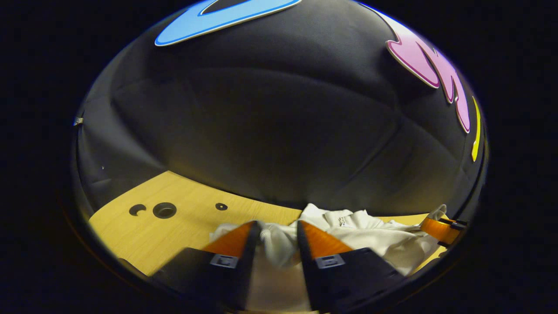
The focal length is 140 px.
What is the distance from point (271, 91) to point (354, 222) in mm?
301

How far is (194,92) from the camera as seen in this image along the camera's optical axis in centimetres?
14.3

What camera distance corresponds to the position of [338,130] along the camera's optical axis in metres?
0.151

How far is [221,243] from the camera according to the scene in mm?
80

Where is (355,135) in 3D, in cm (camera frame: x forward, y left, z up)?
(15.0, -9.5, 3.5)

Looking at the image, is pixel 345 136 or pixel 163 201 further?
pixel 163 201

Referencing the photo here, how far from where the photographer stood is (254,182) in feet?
0.773

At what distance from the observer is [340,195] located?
8.72 inches

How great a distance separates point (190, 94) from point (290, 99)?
0.457ft

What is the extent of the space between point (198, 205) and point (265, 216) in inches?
5.70

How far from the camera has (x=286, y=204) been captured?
27.0cm

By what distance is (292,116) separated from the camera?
0.151m

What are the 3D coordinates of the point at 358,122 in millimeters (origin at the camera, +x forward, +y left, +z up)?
(139, -95, 51)

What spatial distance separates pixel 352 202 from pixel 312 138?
17.4cm

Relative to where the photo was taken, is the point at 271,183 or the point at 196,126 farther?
the point at 271,183

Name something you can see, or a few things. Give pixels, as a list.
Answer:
- white garment [375,239]
- small label [345,222]

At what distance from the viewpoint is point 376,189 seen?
19.8 cm

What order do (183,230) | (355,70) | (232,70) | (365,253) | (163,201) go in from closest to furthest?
1. (365,253)
2. (355,70)
3. (232,70)
4. (183,230)
5. (163,201)
